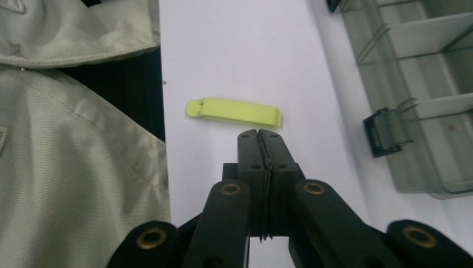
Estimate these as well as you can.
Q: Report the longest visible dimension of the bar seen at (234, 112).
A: 6.9 cm.
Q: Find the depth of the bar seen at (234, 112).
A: 17.0 cm.
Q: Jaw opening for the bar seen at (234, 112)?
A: 1.5 cm.
